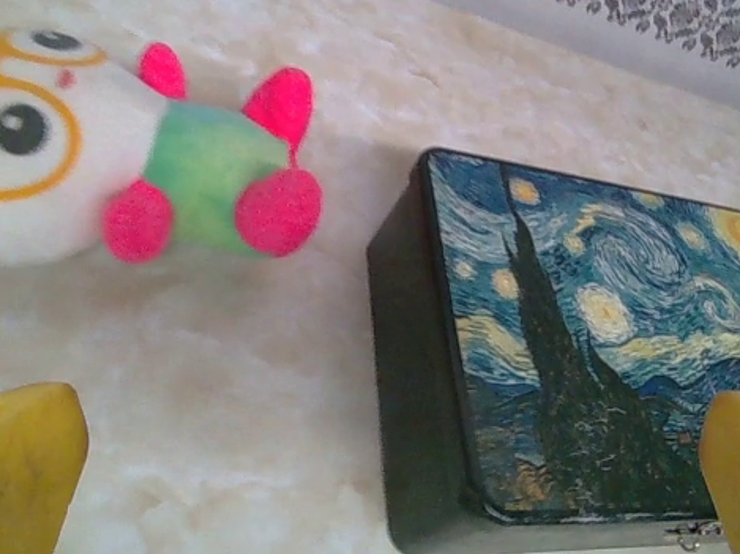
Input: Tell me whether the painted box at (565,318) is left or right of the end effector.
Output: right
Input: Would you say the plush toy at (40,152) is left or right of the gripper?
Output: left
Input: After a 200 mm push forward along its pointing axis, is the end effector still shy of the painted box at (565,318)?
Output: no
